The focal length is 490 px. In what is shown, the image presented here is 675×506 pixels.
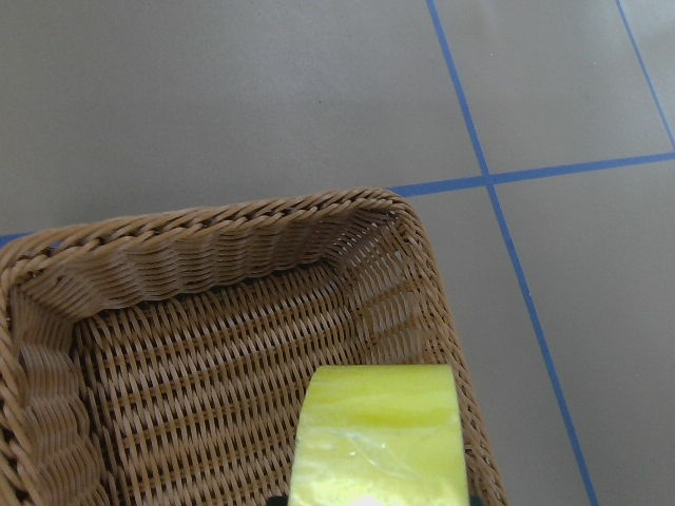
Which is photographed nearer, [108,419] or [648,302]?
[108,419]

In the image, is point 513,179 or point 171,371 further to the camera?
point 513,179

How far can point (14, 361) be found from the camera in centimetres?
19.8

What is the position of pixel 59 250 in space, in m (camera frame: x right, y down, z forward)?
(-0.122, -0.002, 0.215)

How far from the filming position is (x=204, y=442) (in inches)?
10.61

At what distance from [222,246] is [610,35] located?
2.150 ft

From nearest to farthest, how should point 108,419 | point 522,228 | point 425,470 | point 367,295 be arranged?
point 425,470 → point 108,419 → point 367,295 → point 522,228

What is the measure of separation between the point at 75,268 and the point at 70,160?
10.0 cm

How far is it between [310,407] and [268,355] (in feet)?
0.466

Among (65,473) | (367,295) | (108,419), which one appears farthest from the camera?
(367,295)

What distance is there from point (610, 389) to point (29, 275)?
1.646 feet

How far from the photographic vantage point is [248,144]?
13.82 inches

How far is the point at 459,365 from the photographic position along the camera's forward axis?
303 mm

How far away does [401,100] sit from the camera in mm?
436

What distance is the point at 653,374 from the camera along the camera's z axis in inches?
20.64

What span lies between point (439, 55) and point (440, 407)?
409 mm

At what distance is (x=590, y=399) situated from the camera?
1.525 feet

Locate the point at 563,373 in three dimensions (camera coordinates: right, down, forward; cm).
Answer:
(21.1, 11.1, 45.6)

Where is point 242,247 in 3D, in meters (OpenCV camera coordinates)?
(-0.054, -0.004, 0.276)

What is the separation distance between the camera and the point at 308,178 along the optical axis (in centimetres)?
36.8

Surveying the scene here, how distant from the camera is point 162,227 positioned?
23.9 cm

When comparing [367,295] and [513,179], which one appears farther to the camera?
[513,179]

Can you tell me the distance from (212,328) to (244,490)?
0.092m
